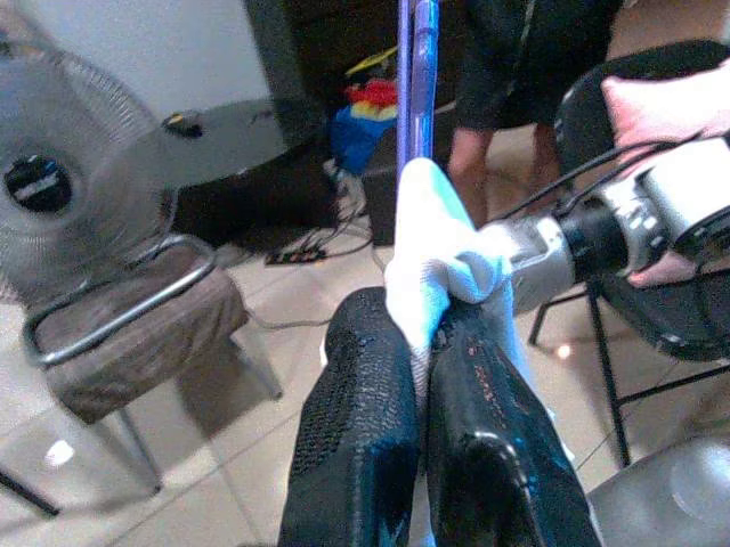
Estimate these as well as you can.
Which is more close to camera, the point at (204, 317) or the point at (443, 392)?
1) the point at (204, 317) 2) the point at (443, 392)
=> 2) the point at (443, 392)
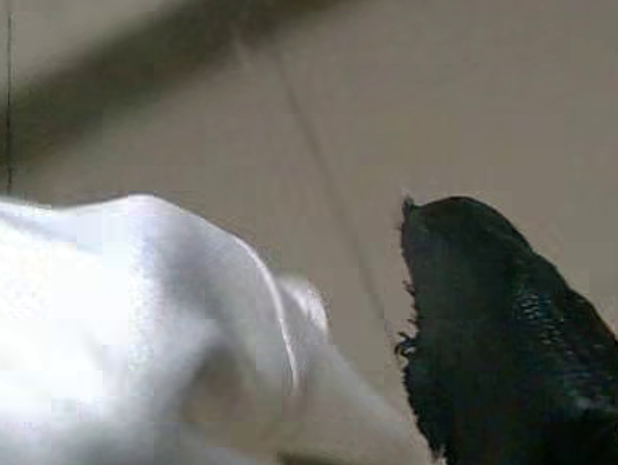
Which is more close to camera, the point at (477, 31) or the point at (557, 366)?
1) the point at (557, 366) 2) the point at (477, 31)
=> 1) the point at (557, 366)
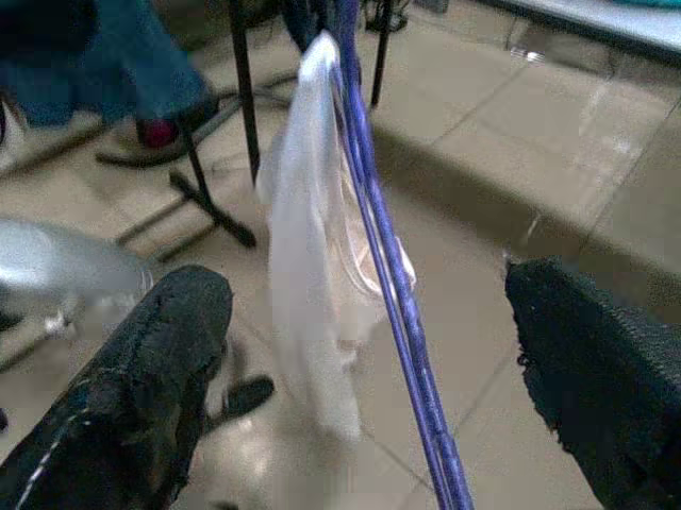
Which is more close to camera, the point at (138, 488) or the point at (597, 186)?
1) the point at (138, 488) 2) the point at (597, 186)
=> 1) the point at (138, 488)
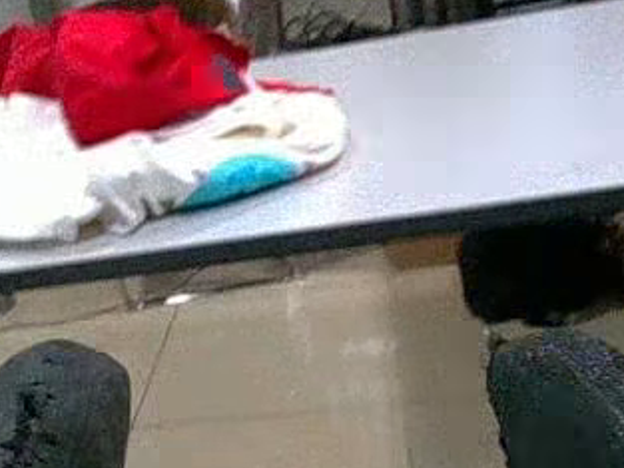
Which is more close to camera, the point at (529, 347) or the point at (589, 192)?
1) the point at (589, 192) 2) the point at (529, 347)
=> 2) the point at (529, 347)
